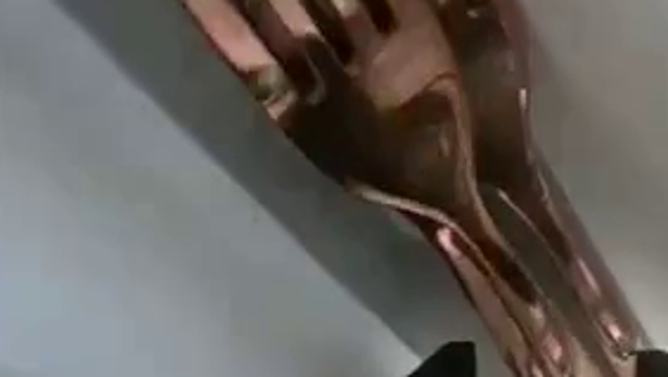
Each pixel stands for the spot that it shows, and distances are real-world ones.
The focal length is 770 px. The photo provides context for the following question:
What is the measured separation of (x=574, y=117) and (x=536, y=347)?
0.141ft

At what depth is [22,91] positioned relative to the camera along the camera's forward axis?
0.319 ft

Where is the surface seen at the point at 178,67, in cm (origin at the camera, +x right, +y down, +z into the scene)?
(-1.8, -1.5, 10.2)

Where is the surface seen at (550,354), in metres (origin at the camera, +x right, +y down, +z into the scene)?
(0.040, 0.030, 0.135)

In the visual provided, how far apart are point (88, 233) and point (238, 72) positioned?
28 mm

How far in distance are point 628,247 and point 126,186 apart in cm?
8.3

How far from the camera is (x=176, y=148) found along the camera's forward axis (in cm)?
10.5

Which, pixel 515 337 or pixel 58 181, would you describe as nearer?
pixel 58 181

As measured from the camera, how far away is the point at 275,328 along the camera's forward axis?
118mm

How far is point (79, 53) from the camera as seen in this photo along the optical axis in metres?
0.097

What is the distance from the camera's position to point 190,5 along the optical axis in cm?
9.9

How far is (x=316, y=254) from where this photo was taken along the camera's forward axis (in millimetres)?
117

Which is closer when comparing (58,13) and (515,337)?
(58,13)

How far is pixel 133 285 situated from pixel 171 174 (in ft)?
0.053

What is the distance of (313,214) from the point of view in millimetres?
114

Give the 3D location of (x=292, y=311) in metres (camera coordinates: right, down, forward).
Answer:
(-0.006, 0.019, 0.118)

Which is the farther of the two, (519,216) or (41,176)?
(519,216)

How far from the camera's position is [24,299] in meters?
0.105

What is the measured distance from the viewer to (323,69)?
0.346ft

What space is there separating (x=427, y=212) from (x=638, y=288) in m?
0.050
